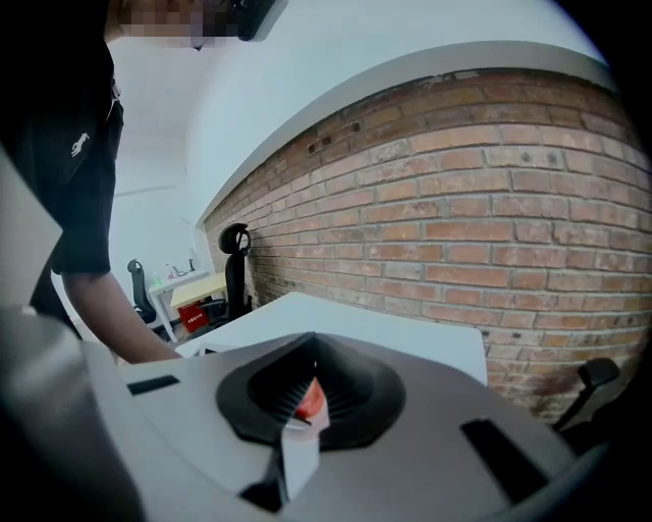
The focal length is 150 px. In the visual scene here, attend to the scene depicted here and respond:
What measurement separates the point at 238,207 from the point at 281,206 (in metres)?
0.515

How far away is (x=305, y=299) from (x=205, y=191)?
4.056 feet

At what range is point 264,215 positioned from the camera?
795mm

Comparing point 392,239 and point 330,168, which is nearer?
point 392,239

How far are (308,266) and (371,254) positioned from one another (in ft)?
0.979

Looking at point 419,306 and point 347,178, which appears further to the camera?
point 347,178

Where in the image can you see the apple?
[308, 397]

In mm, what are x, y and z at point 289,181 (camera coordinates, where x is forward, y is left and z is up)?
(612, 151, 332)

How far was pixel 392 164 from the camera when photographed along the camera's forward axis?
1.190ft

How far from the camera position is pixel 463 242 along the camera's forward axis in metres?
0.304

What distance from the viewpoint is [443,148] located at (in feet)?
0.887

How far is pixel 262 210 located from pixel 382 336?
812 millimetres

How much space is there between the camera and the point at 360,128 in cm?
37.9

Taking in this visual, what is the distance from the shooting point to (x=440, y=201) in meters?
0.316

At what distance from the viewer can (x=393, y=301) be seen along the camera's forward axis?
1.522ft

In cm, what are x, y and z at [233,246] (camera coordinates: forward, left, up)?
(74.9, 48.5, 7.0)

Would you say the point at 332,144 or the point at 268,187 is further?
the point at 268,187

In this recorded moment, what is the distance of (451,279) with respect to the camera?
34.0 cm
